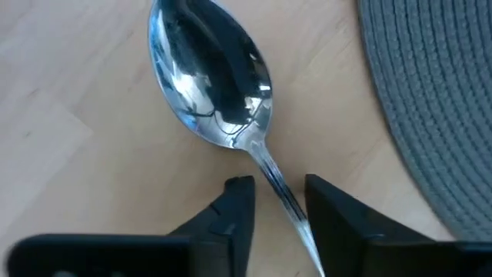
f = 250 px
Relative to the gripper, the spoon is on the left.
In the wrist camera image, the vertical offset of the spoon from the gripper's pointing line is 0.049 m up.
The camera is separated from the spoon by 0.079 m.
